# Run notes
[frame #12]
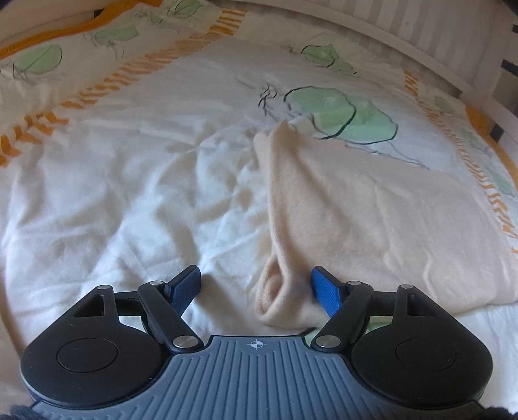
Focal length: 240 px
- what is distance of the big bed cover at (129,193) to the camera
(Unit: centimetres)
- 17.9 cm
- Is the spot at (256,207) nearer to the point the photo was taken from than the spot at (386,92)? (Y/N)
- Y
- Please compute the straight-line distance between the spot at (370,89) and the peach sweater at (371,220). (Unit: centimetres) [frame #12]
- 57.8 cm
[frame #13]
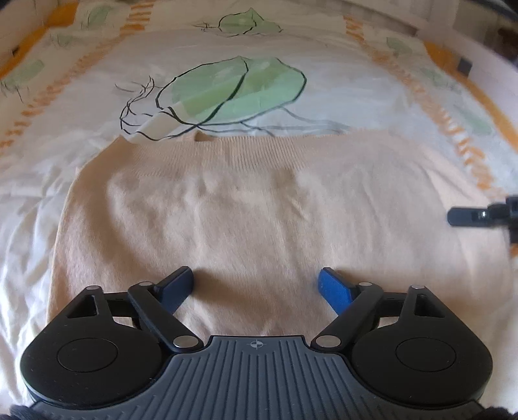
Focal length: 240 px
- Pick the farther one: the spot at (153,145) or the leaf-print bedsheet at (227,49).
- The leaf-print bedsheet at (227,49)
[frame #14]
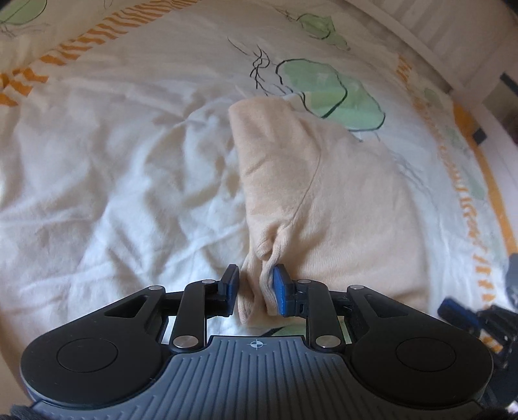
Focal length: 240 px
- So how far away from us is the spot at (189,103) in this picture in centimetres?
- 22.4 cm
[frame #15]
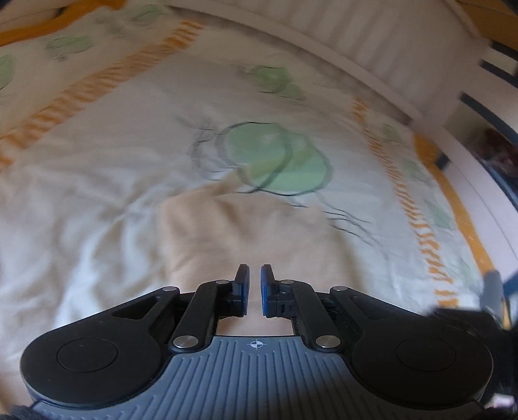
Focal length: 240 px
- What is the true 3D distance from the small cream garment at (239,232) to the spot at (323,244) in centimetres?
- 12.0 cm
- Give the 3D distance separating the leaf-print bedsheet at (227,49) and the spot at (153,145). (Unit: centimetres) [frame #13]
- 38.8 cm
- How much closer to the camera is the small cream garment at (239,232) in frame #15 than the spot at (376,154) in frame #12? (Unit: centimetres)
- 4.2 cm
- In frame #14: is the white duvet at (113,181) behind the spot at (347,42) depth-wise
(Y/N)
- N
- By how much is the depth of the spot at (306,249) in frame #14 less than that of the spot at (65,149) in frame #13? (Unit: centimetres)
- 6.9 cm
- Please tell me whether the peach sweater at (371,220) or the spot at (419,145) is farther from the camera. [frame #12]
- The spot at (419,145)
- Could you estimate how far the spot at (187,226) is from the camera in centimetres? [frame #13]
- 16.4 cm
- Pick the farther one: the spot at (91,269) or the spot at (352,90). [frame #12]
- The spot at (352,90)
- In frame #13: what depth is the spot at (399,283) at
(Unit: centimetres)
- 14.5 cm
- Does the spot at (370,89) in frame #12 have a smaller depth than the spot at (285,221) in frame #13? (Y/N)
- N
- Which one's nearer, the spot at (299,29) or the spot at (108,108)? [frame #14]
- The spot at (108,108)
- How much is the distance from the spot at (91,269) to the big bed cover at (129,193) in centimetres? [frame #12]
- 7.5 cm
